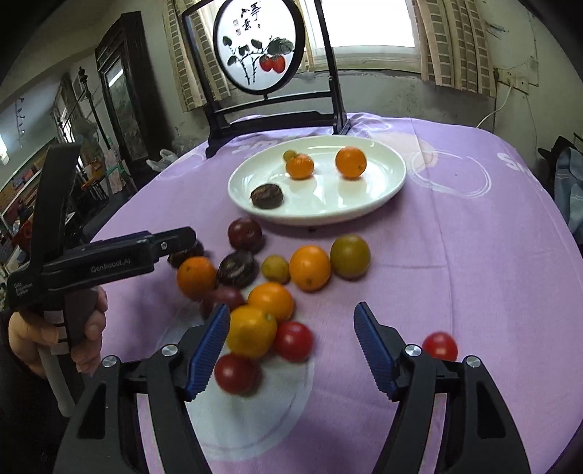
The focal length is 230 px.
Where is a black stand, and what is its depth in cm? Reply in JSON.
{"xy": [223, 132], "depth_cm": 55.2}
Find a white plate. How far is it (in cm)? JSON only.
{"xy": [324, 198], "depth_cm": 28.6}
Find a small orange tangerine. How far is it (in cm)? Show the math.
Location: (300, 167)
Opposite edges: (293, 157), (308, 177)
Span in pixels = √((308 - 293)² + (177 - 157)²) = 25 px
Real span ≈ 3.7 cm
Distance = focal length × real span / span in pixels = 230 × 3.7 / 25 = 34.0 cm
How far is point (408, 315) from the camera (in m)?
0.161
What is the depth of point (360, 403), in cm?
12.3
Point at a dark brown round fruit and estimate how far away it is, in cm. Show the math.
Location: (246, 236)
Opposite edges: (228, 238), (262, 233)
Span in pixels = √((262 - 228)² + (238 - 233)²) = 34 px
Real span ≈ 3.7 cm
Distance = focal length × real span / span in pixels = 230 × 3.7 / 34 = 25.0 cm
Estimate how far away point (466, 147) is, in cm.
31.3
